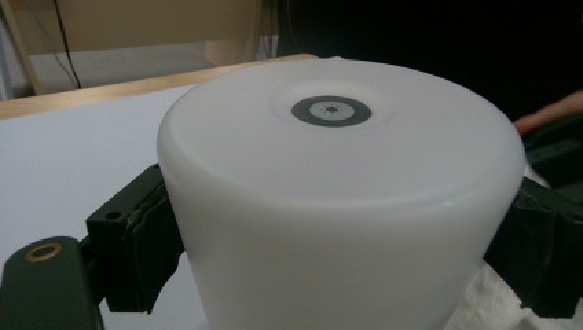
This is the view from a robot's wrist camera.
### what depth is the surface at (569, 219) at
63mm

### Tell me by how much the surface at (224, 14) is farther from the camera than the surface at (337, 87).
1561mm

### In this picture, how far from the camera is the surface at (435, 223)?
47mm

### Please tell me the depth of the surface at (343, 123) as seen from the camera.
64mm

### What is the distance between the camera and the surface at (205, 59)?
2293mm

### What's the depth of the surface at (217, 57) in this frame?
2231mm

